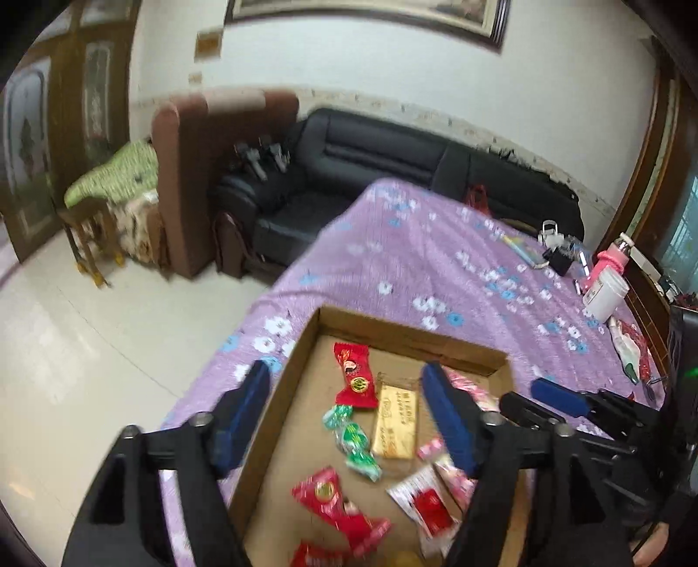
Work out how far the surface at (388, 110) is from the surface at (346, 306). Answer in a sentence.
A straight line from the surface at (388, 110) to the surface at (346, 306) would be 62.0 inches long.
how far is it the surface at (297, 407) to the surface at (312, 215)
Answer in a sentence.
distance from the surface at (297, 407) to the surface at (312, 215) is roughly 43.0 inches
Would you say the red candy packet at (354, 376) lies more than 3 inches from where the camera is? Don't guess: give not visible if it isn't shown.
Yes
Give the pixel coordinates of a gold bar. Don't guess: give not visible if it isn't shown.
(395, 421)
Please determine how far apart the surface at (174, 323) and the cardboard box at (306, 362) are. Reply in plain English. Don't guess: give not visible if it isn't shown.
Straight-line distance, the surface at (174, 323) to the cardboard box at (306, 362): 45.3 inches.
